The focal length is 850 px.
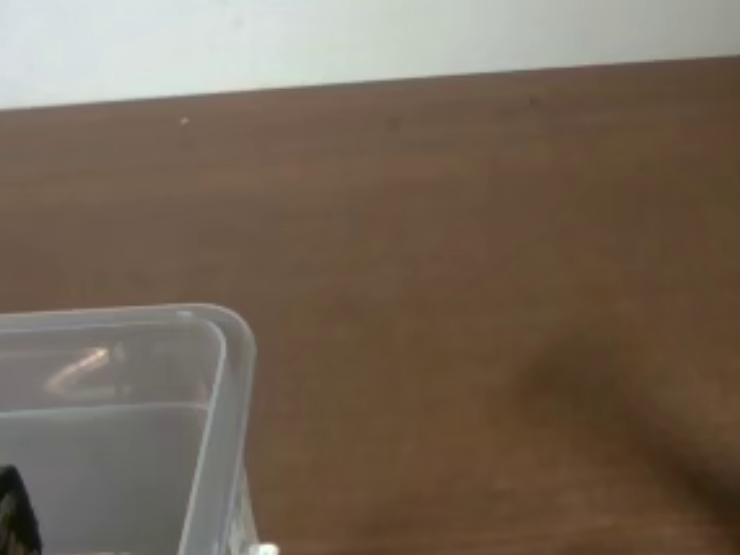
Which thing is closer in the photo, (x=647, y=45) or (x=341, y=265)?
(x=341, y=265)

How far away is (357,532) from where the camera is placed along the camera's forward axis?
0.30 m

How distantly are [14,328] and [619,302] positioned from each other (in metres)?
0.26

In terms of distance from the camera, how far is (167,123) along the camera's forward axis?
586 millimetres

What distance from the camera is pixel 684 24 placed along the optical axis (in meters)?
0.59

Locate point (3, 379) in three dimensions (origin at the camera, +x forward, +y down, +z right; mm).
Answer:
(253, 29, -104)

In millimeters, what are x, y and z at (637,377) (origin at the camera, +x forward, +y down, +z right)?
(346, 41, 112)

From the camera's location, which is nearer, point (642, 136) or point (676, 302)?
point (676, 302)

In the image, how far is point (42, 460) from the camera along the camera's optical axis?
27.1cm

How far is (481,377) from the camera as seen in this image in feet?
1.17

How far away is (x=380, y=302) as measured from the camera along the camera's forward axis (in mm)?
403

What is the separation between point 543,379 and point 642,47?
35.4 cm

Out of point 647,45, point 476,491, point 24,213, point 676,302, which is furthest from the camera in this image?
point 647,45

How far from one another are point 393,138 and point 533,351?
217 mm

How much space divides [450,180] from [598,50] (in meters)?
0.20

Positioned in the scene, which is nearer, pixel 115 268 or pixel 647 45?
pixel 115 268

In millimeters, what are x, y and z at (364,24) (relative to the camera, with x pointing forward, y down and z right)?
(594, -182, -3)

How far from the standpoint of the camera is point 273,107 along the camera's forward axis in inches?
23.33

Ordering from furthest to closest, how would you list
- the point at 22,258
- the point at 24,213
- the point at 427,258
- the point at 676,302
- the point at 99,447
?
the point at 24,213
the point at 22,258
the point at 427,258
the point at 676,302
the point at 99,447

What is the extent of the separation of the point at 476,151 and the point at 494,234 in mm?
92

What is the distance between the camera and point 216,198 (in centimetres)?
49.7

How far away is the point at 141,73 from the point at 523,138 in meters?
0.28

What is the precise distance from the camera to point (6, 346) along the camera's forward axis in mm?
246
